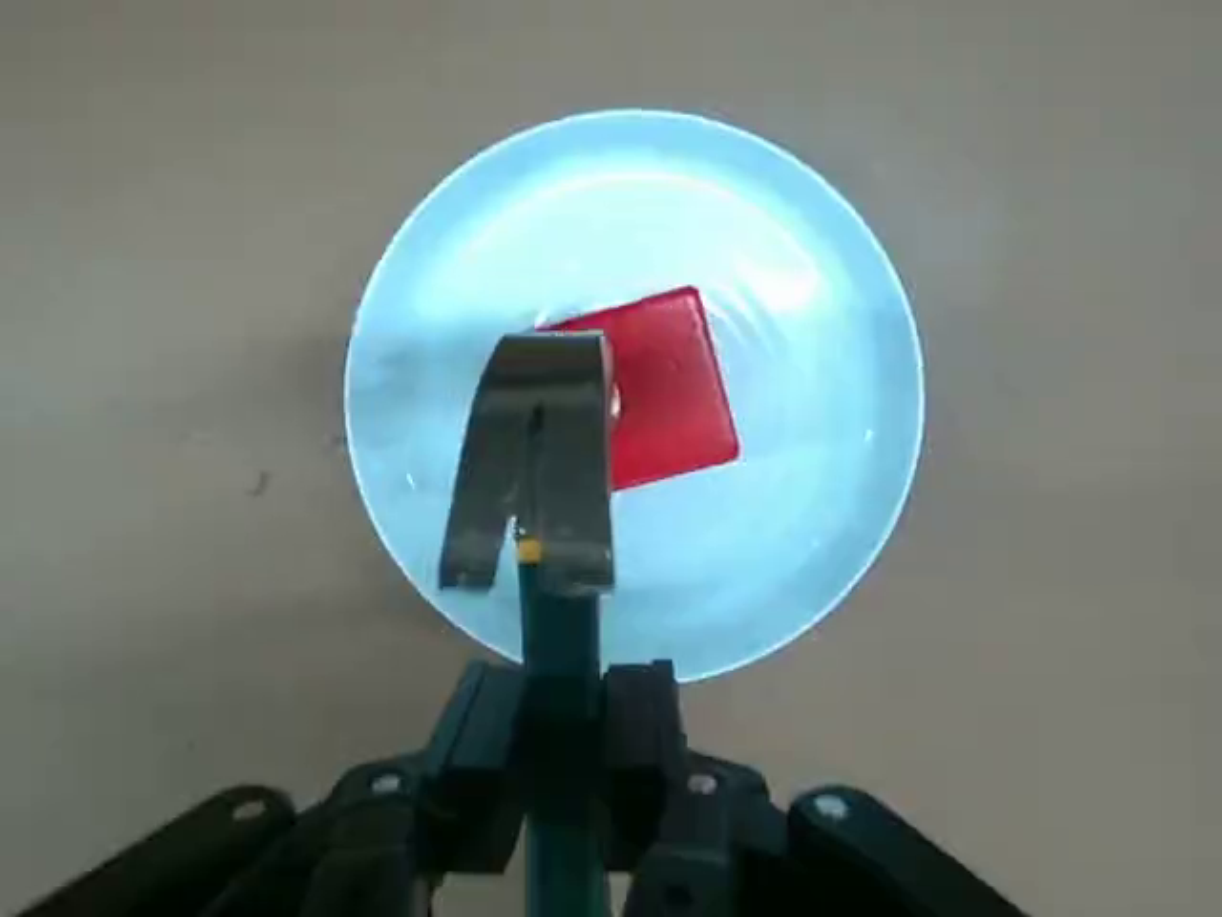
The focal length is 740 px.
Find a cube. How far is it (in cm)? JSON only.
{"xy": [655, 390], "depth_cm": 20.3}
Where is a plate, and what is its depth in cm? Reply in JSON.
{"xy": [823, 495], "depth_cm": 25.5}
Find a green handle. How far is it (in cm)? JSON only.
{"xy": [562, 631], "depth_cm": 12.4}
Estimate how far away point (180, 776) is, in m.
0.285
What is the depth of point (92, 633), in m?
0.276
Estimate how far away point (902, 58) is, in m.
0.235
